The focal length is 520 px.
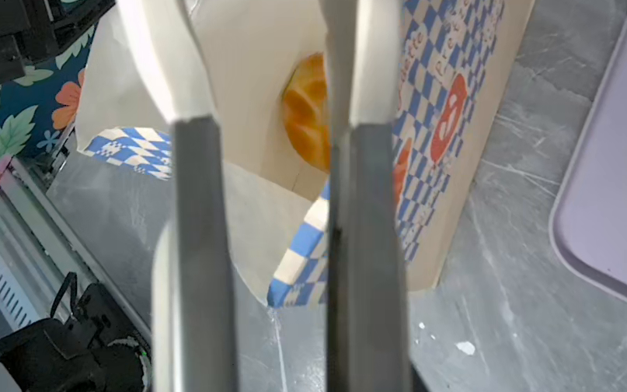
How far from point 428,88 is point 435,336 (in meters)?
0.247

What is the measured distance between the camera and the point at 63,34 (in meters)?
0.250

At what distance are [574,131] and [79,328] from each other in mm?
518

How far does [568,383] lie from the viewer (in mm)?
423

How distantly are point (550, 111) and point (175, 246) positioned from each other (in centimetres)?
43.3

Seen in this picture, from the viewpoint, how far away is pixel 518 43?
0.434 m

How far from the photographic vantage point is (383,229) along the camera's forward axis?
67 millimetres

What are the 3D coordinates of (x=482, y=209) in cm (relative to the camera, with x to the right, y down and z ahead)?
(13.9, 0.6, 45.3)

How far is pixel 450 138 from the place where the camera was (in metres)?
0.346

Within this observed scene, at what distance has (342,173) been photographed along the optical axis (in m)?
0.069

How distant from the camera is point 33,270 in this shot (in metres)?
0.639

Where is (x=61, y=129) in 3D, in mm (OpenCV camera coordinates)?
(-355, -90, 718)

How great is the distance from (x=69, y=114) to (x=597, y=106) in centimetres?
63.6

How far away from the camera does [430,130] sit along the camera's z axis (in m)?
0.302

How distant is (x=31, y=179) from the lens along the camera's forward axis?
2.180 ft

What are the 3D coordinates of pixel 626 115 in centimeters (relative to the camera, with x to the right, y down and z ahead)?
(24.0, -6.2, 41.5)
